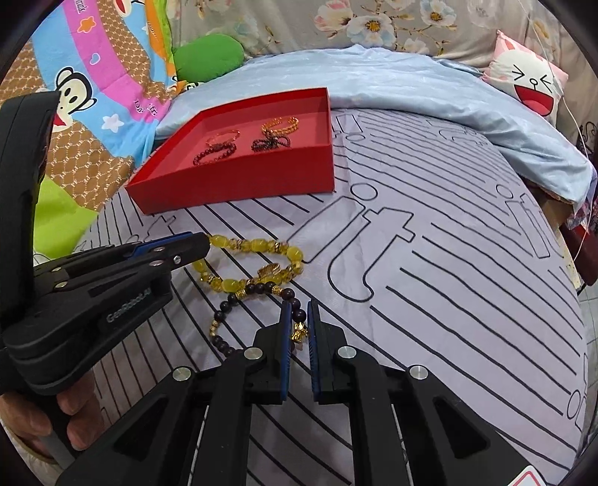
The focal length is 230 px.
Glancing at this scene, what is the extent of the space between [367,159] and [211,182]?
0.554ft

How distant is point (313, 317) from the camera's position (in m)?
0.104

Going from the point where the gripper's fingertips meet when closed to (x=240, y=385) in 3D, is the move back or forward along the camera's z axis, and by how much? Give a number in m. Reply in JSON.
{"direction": "back", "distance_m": 0.068}

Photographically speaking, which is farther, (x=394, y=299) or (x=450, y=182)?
(x=450, y=182)

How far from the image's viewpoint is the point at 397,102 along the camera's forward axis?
1.015 feet

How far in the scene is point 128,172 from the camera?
1.216ft

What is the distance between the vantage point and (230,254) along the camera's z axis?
18.6 centimetres

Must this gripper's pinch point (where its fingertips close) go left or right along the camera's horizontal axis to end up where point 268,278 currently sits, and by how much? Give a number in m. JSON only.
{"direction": "left", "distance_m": 0.024}

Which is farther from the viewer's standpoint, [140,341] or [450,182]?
[450,182]

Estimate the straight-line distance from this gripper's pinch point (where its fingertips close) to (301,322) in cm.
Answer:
1.6

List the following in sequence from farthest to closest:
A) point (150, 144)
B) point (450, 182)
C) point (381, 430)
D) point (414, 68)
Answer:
point (414, 68) → point (150, 144) → point (450, 182) → point (381, 430)

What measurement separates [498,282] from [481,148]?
0.248 metres

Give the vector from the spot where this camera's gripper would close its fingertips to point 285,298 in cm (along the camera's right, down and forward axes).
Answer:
(-1.1, -0.6, 2.2)

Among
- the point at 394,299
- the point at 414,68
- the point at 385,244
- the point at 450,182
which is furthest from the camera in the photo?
the point at 414,68

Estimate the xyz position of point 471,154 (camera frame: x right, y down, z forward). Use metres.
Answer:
(0.232, -0.131, 0.229)

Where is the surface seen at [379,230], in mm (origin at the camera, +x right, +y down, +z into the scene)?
(63, -17, 176)

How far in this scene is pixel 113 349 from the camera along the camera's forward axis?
0.470 ft

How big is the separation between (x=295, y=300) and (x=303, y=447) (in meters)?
0.095

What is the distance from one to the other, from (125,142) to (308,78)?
0.458 m

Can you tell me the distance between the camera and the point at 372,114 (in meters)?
0.320

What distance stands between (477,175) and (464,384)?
0.227 m

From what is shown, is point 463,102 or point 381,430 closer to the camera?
point 381,430

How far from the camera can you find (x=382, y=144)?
10.05 inches

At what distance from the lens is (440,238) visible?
6.36 inches

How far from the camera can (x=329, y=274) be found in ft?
0.526

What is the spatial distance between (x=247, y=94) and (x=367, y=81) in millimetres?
253

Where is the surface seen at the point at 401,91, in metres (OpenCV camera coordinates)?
(0.186, -0.294, 0.321)
